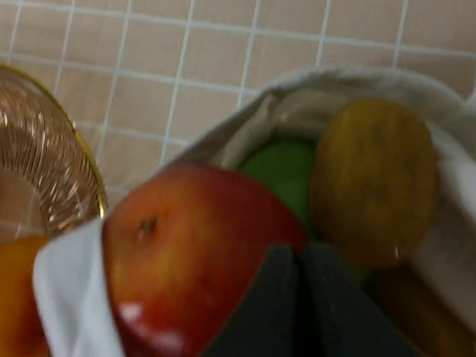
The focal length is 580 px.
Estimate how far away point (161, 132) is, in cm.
40.2
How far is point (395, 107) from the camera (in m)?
0.236
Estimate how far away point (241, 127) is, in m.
0.258
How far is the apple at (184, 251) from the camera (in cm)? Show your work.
Real size: about 6.3 cm
Opposite edges: (116, 324), (252, 180)
Apparent size = sqrt((252 - 116)^2 + (324 - 180)^2) = 198 px
Distance from the camera = focal length * real size / apparent size = 580 * 6.3 / 198 = 18.5 cm
